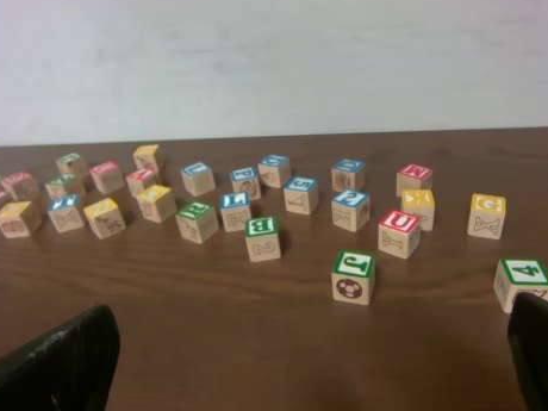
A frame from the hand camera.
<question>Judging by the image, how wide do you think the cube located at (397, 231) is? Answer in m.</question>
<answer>Probably around 0.037 m.</answer>
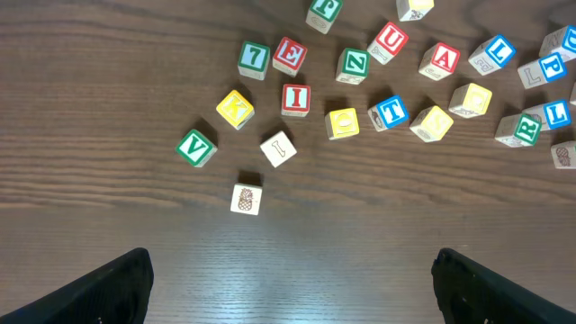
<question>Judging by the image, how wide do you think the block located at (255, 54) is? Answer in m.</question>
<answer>Probably around 0.032 m.</answer>
